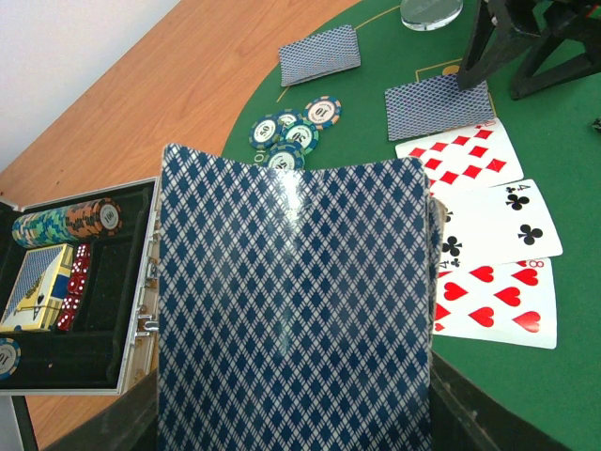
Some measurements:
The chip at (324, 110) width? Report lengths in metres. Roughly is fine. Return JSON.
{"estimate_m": 0.03}
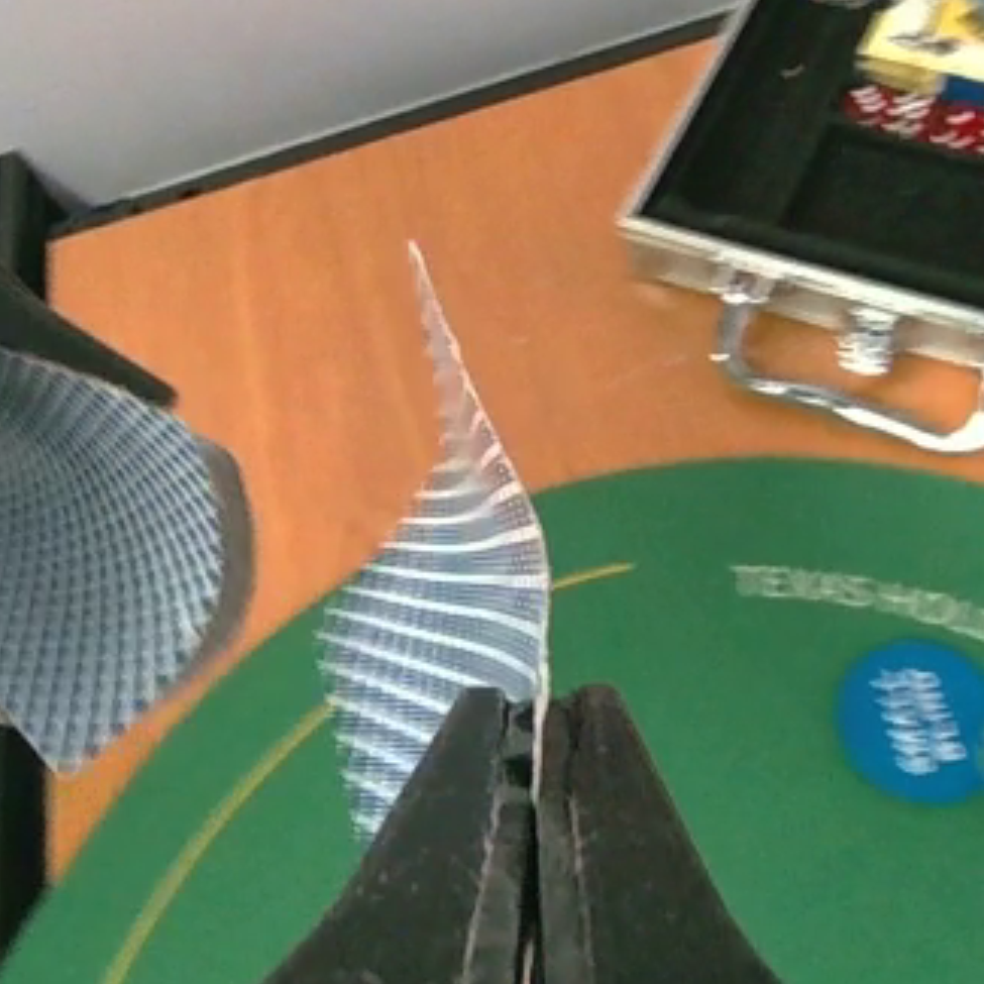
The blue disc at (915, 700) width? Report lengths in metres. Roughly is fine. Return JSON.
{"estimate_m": 0.04}
